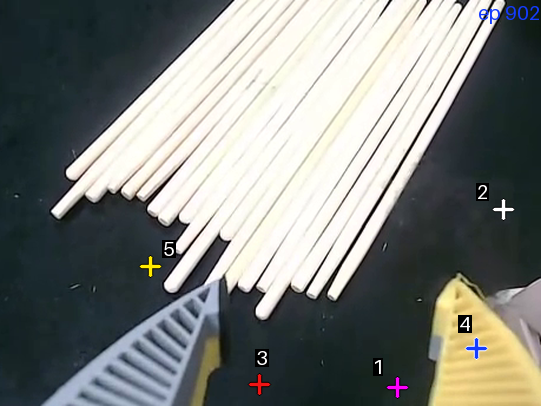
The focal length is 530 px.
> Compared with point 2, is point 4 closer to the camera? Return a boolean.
true
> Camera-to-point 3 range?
186 mm
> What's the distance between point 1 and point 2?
90 mm
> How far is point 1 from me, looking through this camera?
193 mm
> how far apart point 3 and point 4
91 mm
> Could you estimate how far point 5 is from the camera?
198 mm
